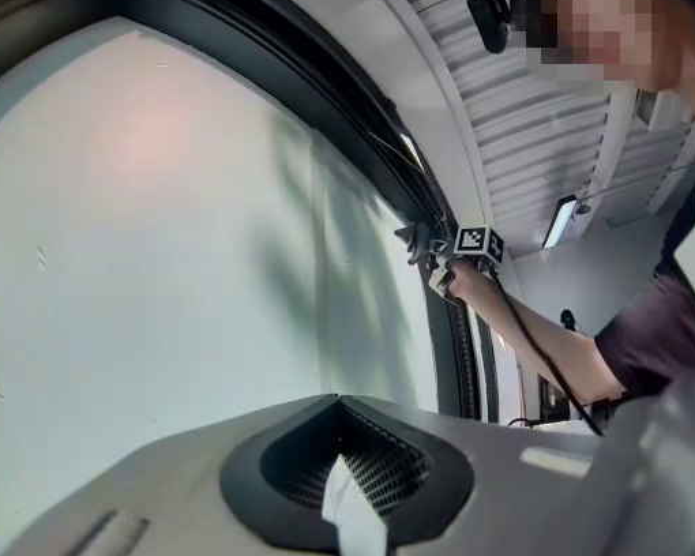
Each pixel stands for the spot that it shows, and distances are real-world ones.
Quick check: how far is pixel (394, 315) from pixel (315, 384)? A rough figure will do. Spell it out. two hundred twenty millimetres
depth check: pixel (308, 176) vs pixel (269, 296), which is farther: pixel (308, 176)
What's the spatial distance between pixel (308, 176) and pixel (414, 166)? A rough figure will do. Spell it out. two hundred seventy-five millimetres
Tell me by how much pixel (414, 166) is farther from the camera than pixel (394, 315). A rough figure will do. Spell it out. sixty-two millimetres
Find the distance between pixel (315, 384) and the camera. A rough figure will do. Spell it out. one hundred eighty-one millimetres
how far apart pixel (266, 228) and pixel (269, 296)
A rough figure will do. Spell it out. sixty-nine millimetres
